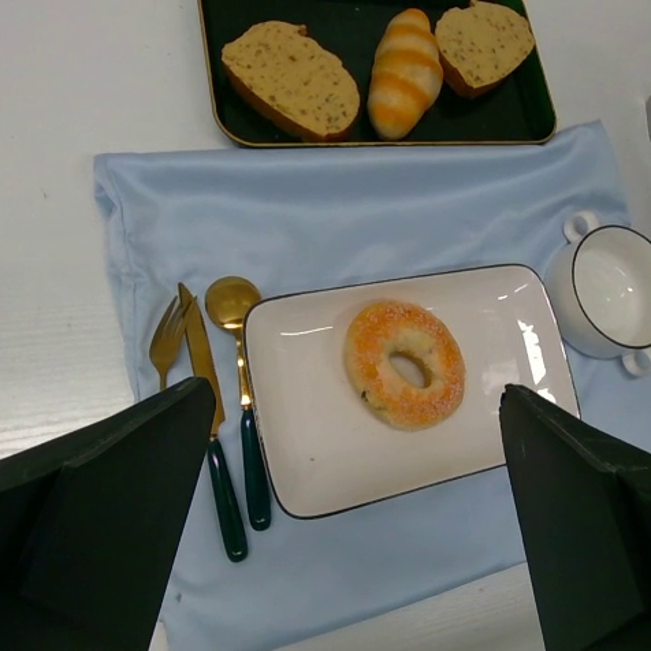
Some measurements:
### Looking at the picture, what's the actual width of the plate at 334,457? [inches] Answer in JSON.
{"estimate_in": 6.1}

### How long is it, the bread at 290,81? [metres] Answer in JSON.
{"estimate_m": 0.113}

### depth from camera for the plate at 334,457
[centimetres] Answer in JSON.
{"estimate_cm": 38.1}

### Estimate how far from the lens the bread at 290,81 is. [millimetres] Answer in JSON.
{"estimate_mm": 426}

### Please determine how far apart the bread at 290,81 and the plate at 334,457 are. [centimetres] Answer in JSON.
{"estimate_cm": 29.5}

